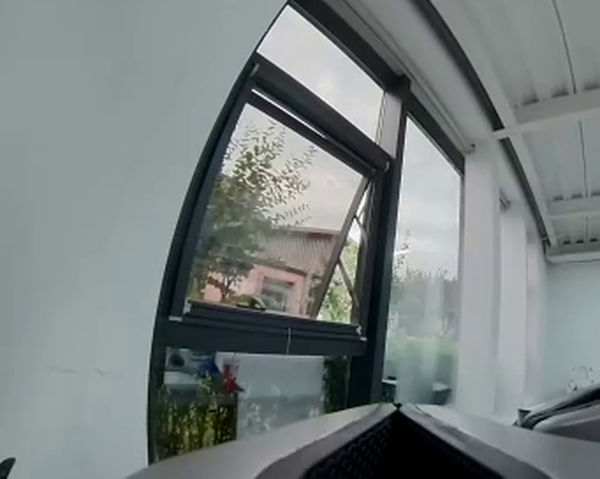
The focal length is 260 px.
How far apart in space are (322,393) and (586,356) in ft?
13.100

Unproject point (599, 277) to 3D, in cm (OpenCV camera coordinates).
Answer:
(421.1, 40.6, 219.7)

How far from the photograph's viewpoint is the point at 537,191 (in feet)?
6.505

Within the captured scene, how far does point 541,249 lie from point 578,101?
2553 mm

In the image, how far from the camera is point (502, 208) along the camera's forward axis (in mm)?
2191

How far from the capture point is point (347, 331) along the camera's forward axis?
0.927 m

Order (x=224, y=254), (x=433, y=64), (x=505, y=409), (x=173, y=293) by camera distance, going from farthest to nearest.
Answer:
1. (x=505, y=409)
2. (x=433, y=64)
3. (x=224, y=254)
4. (x=173, y=293)

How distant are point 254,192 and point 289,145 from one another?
0.797 feet

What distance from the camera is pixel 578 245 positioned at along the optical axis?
253.4cm

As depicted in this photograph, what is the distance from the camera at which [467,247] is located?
4.888 feet

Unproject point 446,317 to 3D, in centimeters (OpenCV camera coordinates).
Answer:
(103.1, 56.4, 165.2)

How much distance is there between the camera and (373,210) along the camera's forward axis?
3.730ft

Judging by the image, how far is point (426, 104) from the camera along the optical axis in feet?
4.951

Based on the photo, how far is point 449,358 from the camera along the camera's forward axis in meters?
1.635

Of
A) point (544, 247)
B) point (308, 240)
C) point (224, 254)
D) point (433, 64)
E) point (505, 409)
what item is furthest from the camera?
point (544, 247)

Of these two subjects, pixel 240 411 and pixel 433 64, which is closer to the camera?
pixel 240 411

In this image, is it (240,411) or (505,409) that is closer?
(240,411)

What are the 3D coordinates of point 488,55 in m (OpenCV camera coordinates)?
(1.079, -1.263, 1.273)

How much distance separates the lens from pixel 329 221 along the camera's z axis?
1064 mm

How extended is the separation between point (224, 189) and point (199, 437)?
1055mm

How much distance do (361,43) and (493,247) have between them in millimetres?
1443

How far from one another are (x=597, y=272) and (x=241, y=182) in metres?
4.628
